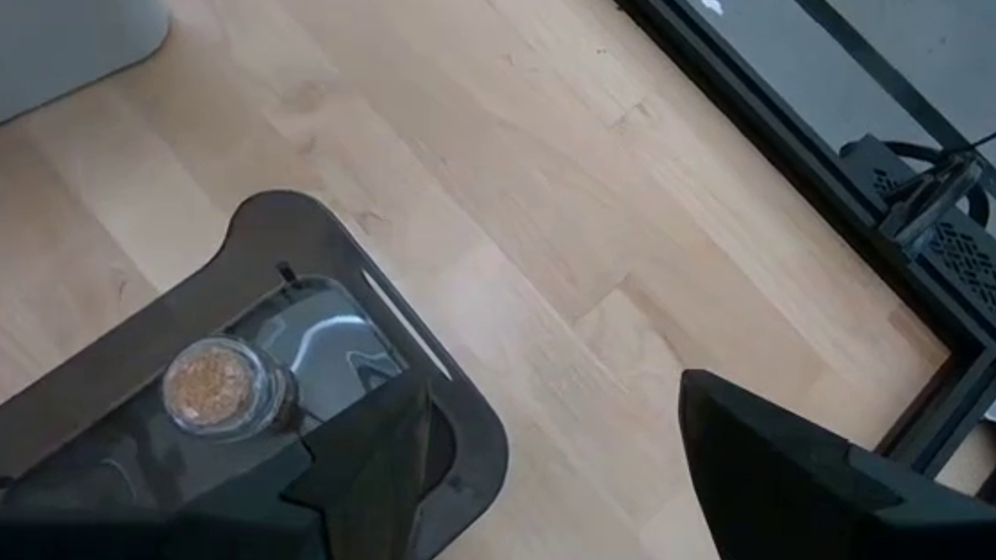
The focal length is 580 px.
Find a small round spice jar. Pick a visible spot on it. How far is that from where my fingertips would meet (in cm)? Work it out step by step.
Where the fingertips would meet: at (557, 390), depth ≈ 10.9 cm
Small round spice jar: at (229, 387), depth ≈ 20.9 cm
Ahead = object depth - fingertip depth = 20.9 - 10.9 = 10.0 cm
Right of the fingertips ≈ -10.9 cm
Down from the fingertips ≈ 1.6 cm
Total distance = √(ahead² + right² + down²) = √(10.0² + (-10.9)² + 1.6²) = 14.9 cm
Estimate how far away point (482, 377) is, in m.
0.285
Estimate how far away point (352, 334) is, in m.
0.271
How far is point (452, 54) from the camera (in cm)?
32.3
